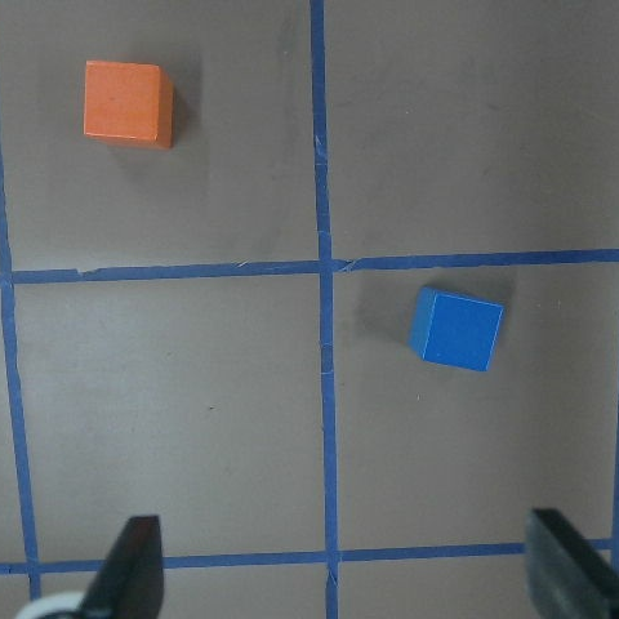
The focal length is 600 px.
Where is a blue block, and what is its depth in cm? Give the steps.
Location: (454, 332)
Edges: (414, 321), (496, 339)
Span in the image = √((496 - 414)² + (339 - 321)²) = 84 px
True span ≈ 6.0 cm
Distance = focal length × true span / span in the image = 600 × 6.0 / 84 = 42.9 cm
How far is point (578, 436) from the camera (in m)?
0.483
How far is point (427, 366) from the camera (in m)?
0.473
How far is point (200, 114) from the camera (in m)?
0.446
